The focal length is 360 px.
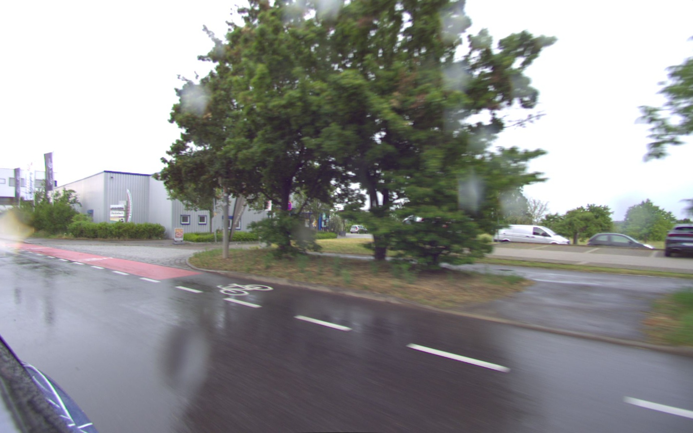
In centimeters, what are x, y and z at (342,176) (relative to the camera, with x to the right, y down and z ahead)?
(5, -132, 1274)

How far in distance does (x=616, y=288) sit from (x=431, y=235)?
3733mm

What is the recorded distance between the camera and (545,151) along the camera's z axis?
7.79 m

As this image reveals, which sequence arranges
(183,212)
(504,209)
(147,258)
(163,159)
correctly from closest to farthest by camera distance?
(504,209) → (163,159) → (147,258) → (183,212)

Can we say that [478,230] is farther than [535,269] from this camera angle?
No

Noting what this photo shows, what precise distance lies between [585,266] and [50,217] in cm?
3649

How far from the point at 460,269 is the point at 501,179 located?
2.25m

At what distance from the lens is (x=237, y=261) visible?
11.1 meters

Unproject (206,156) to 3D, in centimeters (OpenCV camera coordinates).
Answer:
(-442, -188, 1181)

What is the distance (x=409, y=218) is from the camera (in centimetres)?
750

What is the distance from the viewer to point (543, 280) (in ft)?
26.5

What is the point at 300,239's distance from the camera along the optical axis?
1058 cm

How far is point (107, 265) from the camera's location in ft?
39.0

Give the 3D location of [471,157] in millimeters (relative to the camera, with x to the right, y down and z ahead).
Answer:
(2650, -1152, 7338)

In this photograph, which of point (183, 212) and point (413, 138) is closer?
point (413, 138)

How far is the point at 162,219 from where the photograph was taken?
106 ft

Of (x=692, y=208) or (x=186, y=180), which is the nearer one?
(x=692, y=208)

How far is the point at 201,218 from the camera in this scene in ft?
108

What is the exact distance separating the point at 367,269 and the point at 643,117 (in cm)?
583

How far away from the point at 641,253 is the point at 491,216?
52.1 ft

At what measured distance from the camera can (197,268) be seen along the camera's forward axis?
1068cm

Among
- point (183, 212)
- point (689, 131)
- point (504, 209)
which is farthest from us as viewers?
point (183, 212)

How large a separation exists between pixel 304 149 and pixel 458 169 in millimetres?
5747
